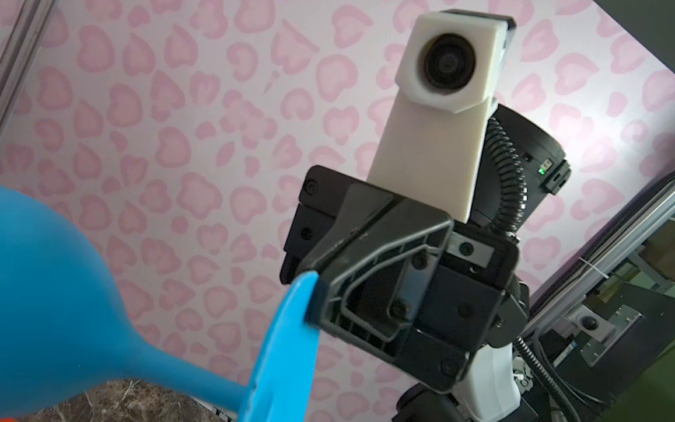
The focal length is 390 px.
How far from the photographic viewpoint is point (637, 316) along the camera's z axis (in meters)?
0.748

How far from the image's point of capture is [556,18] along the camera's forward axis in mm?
714

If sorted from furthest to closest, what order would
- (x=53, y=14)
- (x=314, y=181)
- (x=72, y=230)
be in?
1. (x=53, y=14)
2. (x=314, y=181)
3. (x=72, y=230)

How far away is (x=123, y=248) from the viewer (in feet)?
2.368

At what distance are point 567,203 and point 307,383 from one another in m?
0.779

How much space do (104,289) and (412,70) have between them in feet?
0.483

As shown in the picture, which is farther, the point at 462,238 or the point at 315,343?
the point at 462,238

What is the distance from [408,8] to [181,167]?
0.461m

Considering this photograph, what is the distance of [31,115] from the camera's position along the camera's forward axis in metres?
0.628

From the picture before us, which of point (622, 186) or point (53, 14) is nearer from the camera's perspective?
point (53, 14)

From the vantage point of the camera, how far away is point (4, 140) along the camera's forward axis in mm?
632

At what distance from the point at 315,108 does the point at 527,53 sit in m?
0.351

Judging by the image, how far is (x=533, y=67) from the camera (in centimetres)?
73.1

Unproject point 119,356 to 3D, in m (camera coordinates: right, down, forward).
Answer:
(-0.070, 0.044, 0.113)

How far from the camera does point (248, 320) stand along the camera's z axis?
2.616ft

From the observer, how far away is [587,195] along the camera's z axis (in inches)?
31.25

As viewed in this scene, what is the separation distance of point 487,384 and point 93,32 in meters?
0.736

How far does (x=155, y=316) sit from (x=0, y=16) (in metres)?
0.566

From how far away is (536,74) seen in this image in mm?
733

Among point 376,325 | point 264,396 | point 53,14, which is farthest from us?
point 53,14

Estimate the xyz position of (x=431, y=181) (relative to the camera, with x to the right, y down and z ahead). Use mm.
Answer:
(40, -12, 189)

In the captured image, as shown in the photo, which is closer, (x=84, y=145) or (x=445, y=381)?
(x=445, y=381)

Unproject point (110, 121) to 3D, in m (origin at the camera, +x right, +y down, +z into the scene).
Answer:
(-0.414, -0.154, 0.653)
